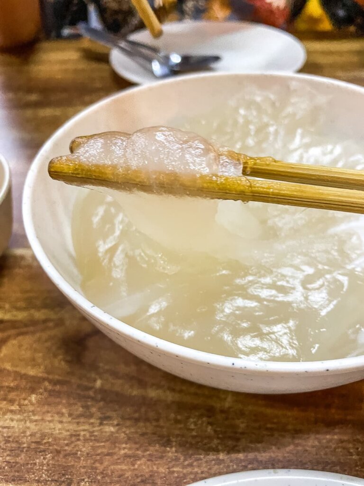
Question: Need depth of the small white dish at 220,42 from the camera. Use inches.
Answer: 20.9 inches, roughly.

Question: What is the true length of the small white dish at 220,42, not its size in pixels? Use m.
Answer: Estimated 0.160 metres.

